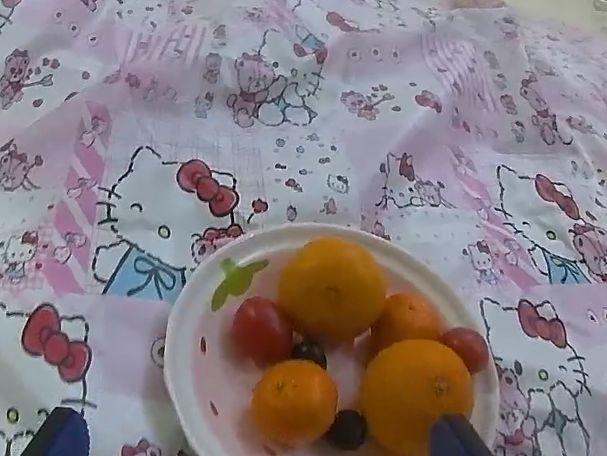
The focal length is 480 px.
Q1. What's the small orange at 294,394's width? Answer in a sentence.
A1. I'd say 44 millimeters.

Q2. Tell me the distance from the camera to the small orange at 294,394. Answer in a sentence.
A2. I'd say 238 millimeters.

